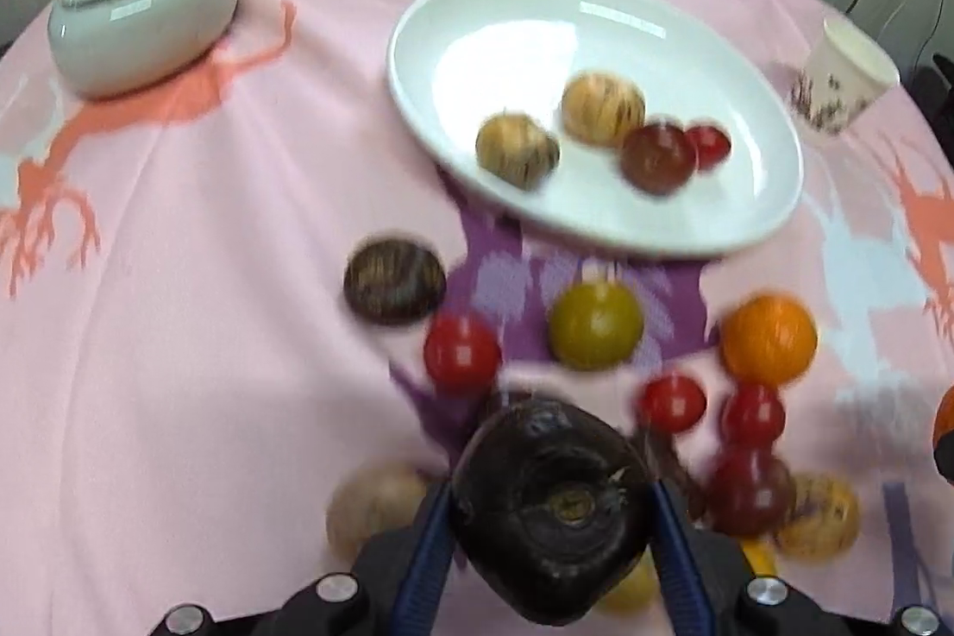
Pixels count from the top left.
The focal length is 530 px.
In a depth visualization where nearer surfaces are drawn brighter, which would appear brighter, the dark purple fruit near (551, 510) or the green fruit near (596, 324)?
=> The dark purple fruit.
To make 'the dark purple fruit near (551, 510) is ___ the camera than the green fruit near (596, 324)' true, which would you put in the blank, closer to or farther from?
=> Closer to.
